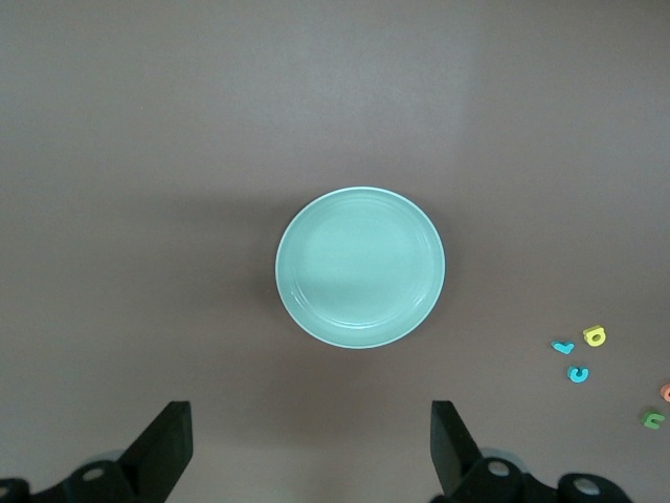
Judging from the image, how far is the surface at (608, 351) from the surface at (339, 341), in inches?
Approx. 14.5 in.
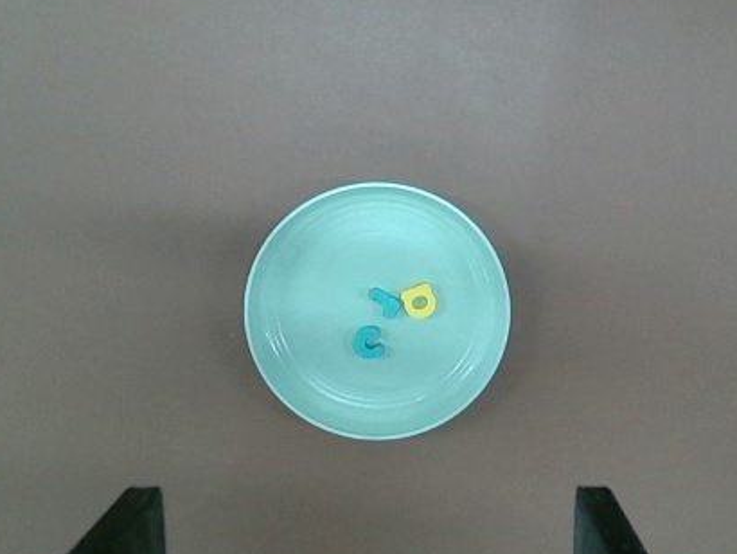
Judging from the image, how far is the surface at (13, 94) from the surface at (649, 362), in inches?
Approx. 20.8 in.
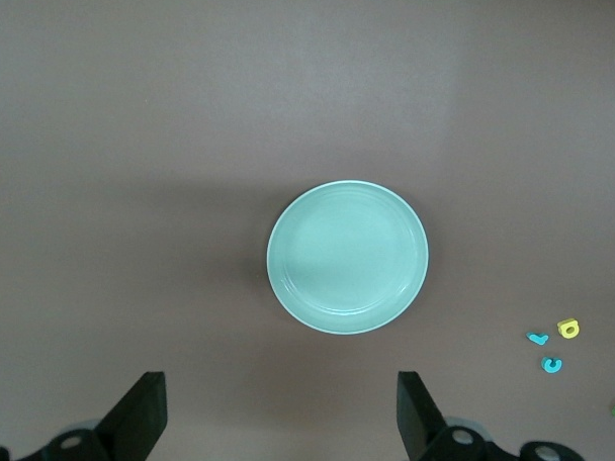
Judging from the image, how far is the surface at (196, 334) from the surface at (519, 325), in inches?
Approx. 17.3 in.
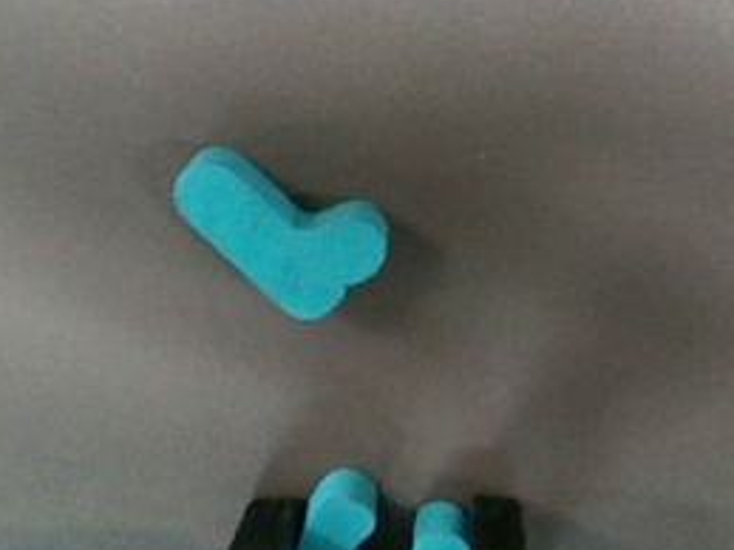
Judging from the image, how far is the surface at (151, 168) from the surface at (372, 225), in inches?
Approx. 1.2 in.
